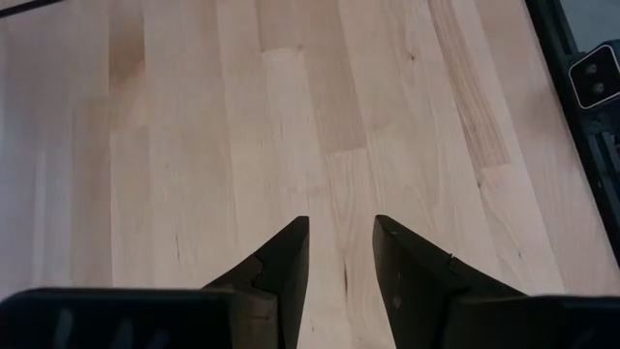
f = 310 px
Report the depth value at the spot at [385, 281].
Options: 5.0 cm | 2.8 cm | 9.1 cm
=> 9.1 cm
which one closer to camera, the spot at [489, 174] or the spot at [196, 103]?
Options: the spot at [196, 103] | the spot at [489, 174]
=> the spot at [489, 174]
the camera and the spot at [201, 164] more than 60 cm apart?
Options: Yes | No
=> No
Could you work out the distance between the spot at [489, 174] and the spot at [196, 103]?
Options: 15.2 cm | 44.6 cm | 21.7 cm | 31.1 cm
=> 31.1 cm
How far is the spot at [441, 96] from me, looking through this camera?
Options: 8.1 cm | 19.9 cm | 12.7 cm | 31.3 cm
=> 31.3 cm
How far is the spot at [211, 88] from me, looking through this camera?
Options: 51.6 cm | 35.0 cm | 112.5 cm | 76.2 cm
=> 35.0 cm
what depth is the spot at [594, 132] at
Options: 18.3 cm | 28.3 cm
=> 28.3 cm
